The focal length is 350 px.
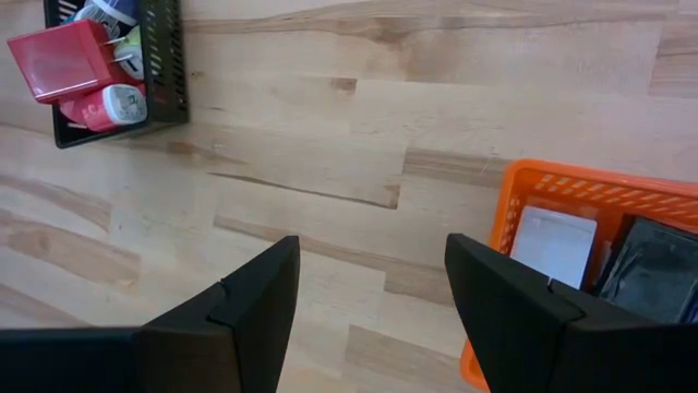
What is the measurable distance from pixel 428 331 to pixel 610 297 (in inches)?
4.29

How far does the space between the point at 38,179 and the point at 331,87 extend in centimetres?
36.6

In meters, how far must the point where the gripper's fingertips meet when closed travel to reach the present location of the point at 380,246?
0.144

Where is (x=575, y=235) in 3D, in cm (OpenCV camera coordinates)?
(11.6, 2.0, 18.0)

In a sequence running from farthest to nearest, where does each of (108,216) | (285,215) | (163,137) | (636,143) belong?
(108,216) → (163,137) → (285,215) → (636,143)

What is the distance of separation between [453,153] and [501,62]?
0.063m

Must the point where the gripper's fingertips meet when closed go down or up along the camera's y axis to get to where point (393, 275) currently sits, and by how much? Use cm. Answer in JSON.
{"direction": "down", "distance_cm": 3.7}

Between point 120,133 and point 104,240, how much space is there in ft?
0.464

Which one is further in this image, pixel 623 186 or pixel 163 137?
pixel 163 137

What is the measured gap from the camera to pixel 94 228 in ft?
1.188

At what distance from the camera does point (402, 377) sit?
24.7 centimetres

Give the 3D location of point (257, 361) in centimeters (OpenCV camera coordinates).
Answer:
(-1.8, 3.3, 7.1)

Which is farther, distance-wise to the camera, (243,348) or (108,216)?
(108,216)

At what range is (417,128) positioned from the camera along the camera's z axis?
0.242 metres

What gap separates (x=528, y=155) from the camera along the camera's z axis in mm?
218

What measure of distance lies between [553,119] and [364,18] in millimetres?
145

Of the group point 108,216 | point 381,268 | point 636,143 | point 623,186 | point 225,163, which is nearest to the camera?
point 623,186

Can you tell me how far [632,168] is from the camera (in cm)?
19.9

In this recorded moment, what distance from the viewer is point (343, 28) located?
26.2 centimetres

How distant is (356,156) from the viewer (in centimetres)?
25.8

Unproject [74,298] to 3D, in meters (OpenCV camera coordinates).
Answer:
(-0.291, 0.109, 0.374)

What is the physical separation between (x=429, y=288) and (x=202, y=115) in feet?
0.776

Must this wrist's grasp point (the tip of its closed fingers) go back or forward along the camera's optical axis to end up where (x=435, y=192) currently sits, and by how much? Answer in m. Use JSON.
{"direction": "forward", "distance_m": 0.129}

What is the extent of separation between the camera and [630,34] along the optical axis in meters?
0.198

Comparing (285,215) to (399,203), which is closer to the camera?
(399,203)

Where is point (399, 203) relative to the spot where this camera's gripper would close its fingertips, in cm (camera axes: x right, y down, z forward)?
(2.5, -1.4, 13.8)

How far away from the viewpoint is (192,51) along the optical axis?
1.029 feet
